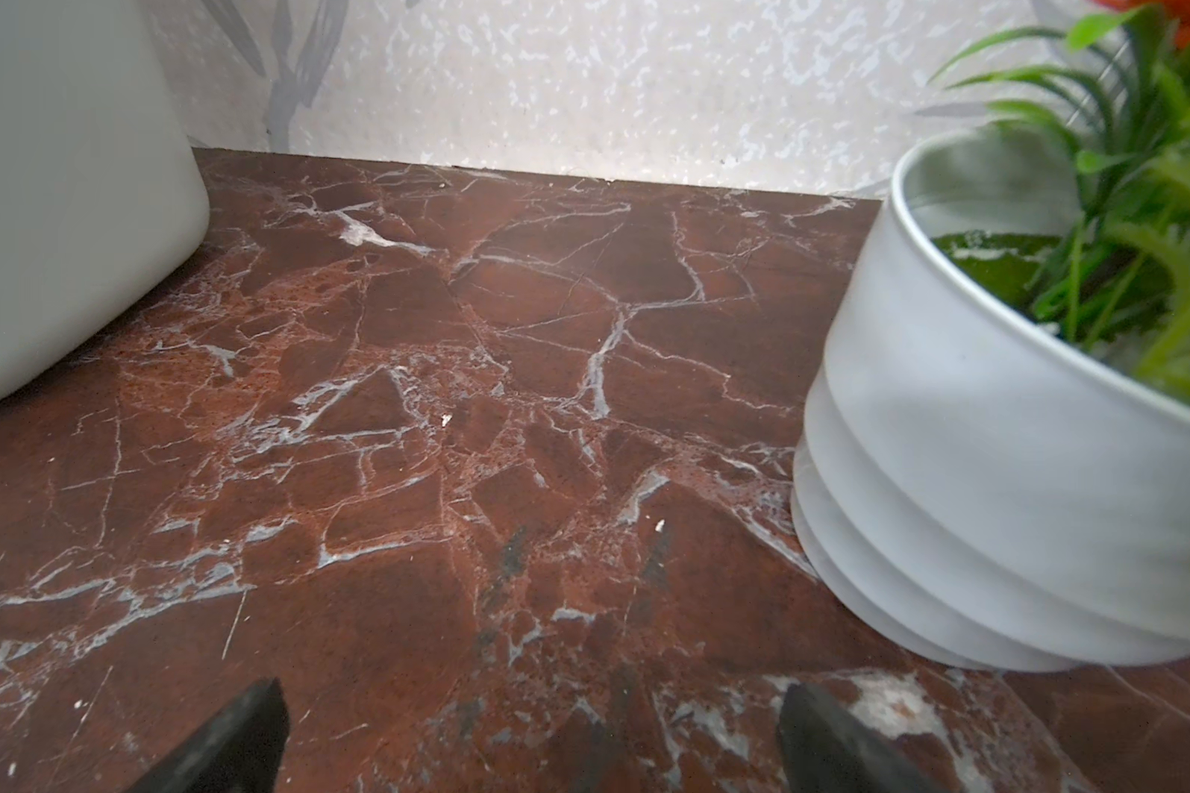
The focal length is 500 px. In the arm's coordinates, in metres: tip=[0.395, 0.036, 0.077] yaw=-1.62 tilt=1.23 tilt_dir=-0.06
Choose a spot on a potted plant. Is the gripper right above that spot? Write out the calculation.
Potted plant: pixel (1029, 462)
Where the gripper would land: (518, 783)
Error right in the picture ≈ 0.099 m
Error up in the picture ≈ 0.031 m
Picture right, in the arm's axes = (cos(yaw), sin(yaw)) = (cos(-1.62), sin(-1.62)) = (-0.049, -0.999)
Picture up, in the arm's axes = (-sin(yaw), cos(yaw)) = (0.999, -0.049)
Move = error right × picture right + error up × picture up = 0.099 × (-0.049, -0.999) + 0.031 × (0.999, -0.049) = (0.026, -0.100) m
Goal = tip + move = (0.395, 0.036) + (0.026, -0.100) = (0.421, -0.064) m
Length of the move = √(0.026² + (-0.100)²) = 0.103 m
Lined up (within 0.02 m)? 0.103 ≥ 0.02, so no
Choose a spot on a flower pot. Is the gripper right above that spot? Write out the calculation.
Flower pot: pixel (1029, 512)
Where the gripper would land: (518, 783)
Error right in the picture ≈ 0.104 m
Error up in the picture ≈ 0.027 m
Picture right, in the arm's axes = (cos(yaw), sin(yaw)) = (cos(-1.62), sin(-1.62)) = (-0.049, -0.999)
Picture up, in the arm's axes = (-sin(yaw), cos(yaw)) = (0.999, -0.049)
Move = error right × picture right + error up × picture up = 0.104 × (-0.049, -0.999) + 0.027 × (0.999, -0.049) = (0.022, -0.105) m
Goal = tip + move = (0.395, 0.036) + (0.022, -0.105) = (0.417, -0.069) m
Length of the move = √(0.022² + (-0.105)²) = 0.107 m
Lined up (within 0.02 m)? 0.107 ≥ 0.02, so no
